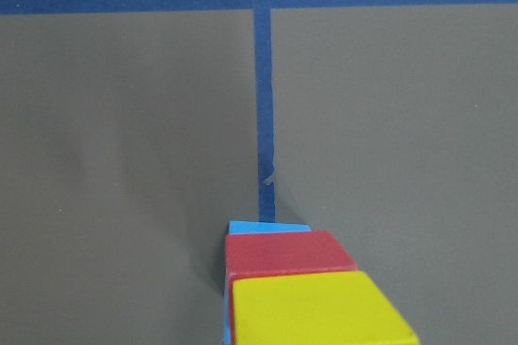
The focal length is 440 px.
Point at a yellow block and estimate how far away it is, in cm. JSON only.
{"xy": [331, 319], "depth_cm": 13.7}
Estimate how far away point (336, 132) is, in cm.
25.9
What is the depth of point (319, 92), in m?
0.256
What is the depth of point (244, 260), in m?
0.177
